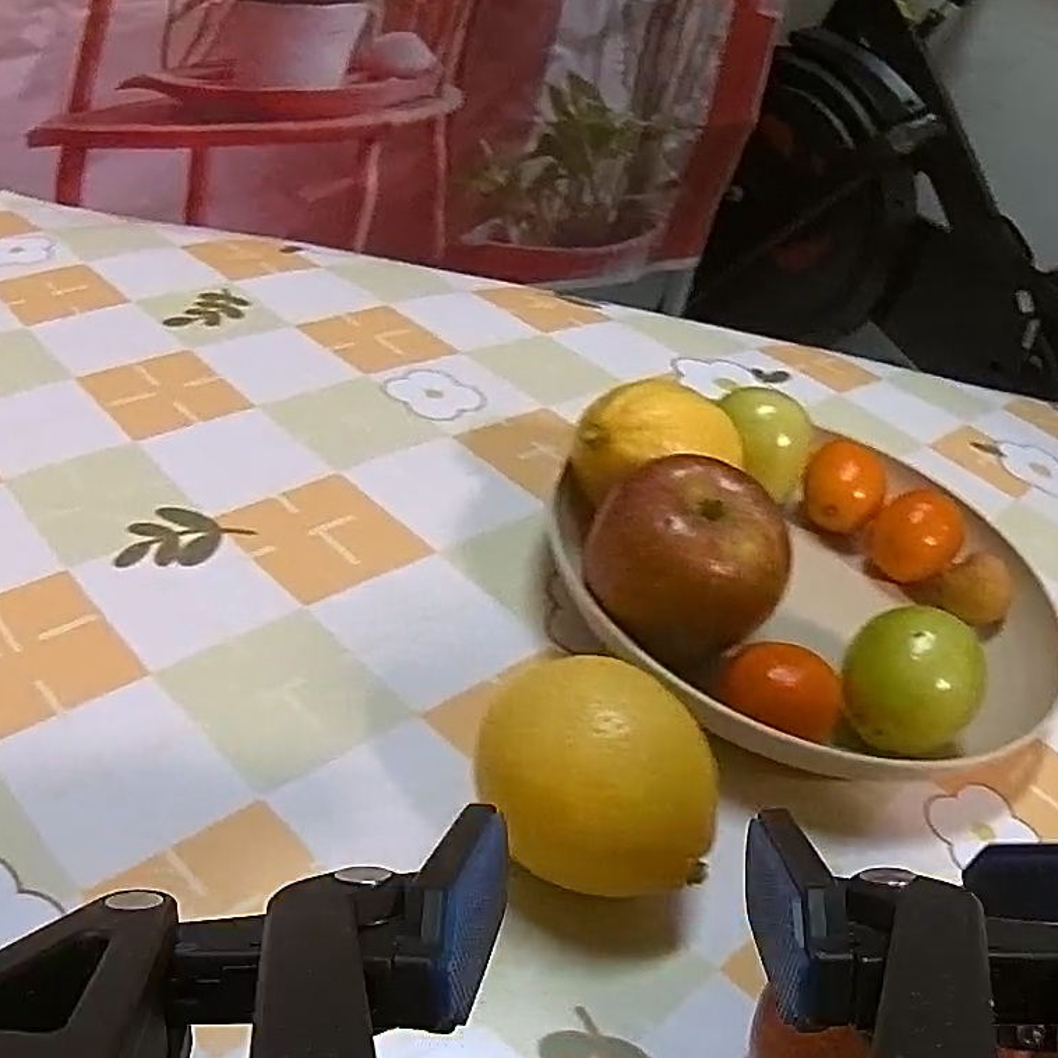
<question>Is the red apple at (x=684, y=557)'s pixel column index in the image higher than the green apple at (x=909, y=665)'s?</question>
<answer>No</answer>
<question>A list sorted from nearest to farthest from the camera puts the lemon at (x=599, y=778) before the exercise bike at (x=817, y=249). Is that order correct or wrong?</question>
<answer>Correct</answer>
<question>Which direction should the exercise bike at (x=817, y=249) be pushed, toward the camera or away from the camera, so it ends up the same distance from the lens as the lemon at (x=599, y=778)?</question>
<answer>Toward the camera</answer>
<question>A tray lid slides in from the camera's right side. Which is hidden first: the lemon at (x=599, y=778) or the green apple at (x=909, y=665)?</question>
<answer>The green apple</answer>
<question>To shift the view from the exercise bike at (x=817, y=249) toward the lemon at (x=599, y=778), should the camera pan right or left?</question>
<answer>Left</answer>
<question>If this photo were flipped upside down, would the lemon at (x=599, y=778) appear above the exercise bike at (x=817, y=249)?</question>
<answer>Yes</answer>
